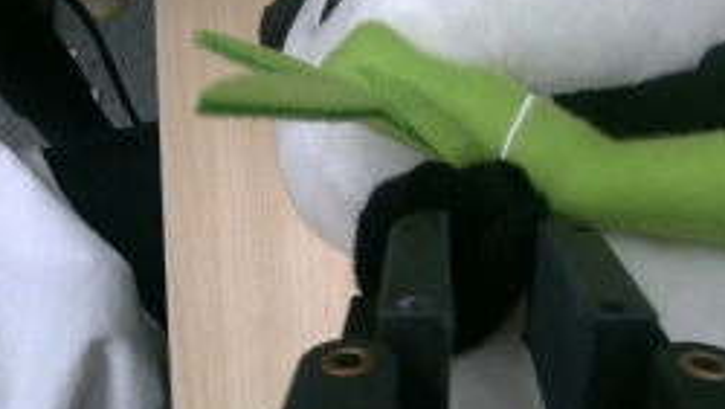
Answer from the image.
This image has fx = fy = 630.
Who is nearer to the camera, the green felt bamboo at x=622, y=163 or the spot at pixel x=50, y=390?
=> The green felt bamboo at x=622, y=163.
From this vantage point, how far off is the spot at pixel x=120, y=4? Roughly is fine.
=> 124 cm.
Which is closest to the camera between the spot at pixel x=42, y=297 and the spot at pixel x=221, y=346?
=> The spot at pixel x=221, y=346.
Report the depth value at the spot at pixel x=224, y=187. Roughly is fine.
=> 25 cm.
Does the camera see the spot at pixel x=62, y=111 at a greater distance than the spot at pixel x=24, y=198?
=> Yes.
